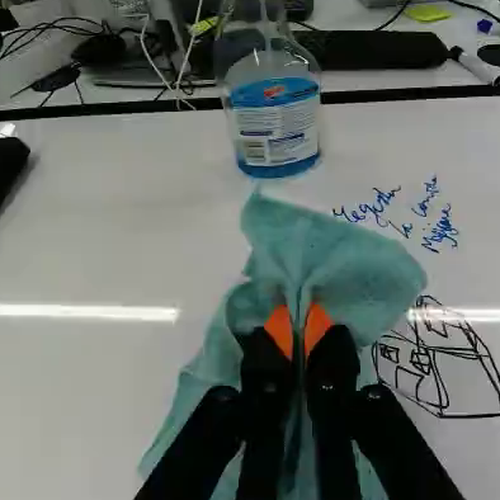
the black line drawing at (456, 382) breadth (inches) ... 4
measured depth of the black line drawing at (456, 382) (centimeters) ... 25
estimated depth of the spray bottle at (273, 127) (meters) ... 0.34
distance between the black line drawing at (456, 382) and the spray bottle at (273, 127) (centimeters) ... 31
